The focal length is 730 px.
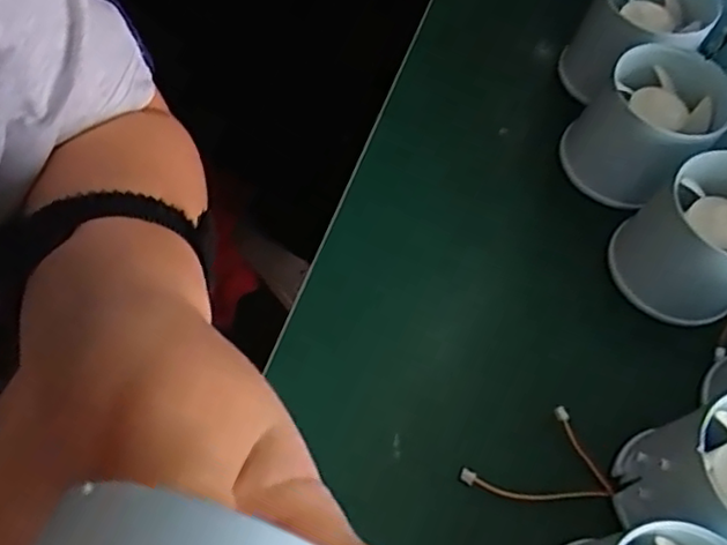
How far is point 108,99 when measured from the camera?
10.86 inches

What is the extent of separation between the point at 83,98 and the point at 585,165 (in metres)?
0.229

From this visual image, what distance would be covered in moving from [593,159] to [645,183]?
0.088 ft

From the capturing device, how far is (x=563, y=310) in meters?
0.410

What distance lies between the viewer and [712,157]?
314mm

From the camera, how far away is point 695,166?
12.42 inches

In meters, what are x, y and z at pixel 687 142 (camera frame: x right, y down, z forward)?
(0.126, -0.052, 0.314)

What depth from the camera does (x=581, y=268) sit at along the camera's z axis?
390mm

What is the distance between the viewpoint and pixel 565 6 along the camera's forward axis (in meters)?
0.519

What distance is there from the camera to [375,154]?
662 millimetres

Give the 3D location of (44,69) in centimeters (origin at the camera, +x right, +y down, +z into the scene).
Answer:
(-11.3, -7.2, 24.3)

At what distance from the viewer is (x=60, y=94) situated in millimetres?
253

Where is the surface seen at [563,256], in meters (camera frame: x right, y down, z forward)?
(0.101, -0.009, 0.402)

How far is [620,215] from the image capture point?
0.359 meters

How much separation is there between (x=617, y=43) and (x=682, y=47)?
27 mm
